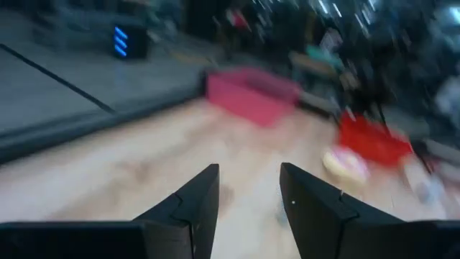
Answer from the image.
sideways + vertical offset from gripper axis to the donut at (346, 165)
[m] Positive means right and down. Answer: (+0.205, +0.151)
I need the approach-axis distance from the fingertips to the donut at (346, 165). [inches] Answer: 11.5
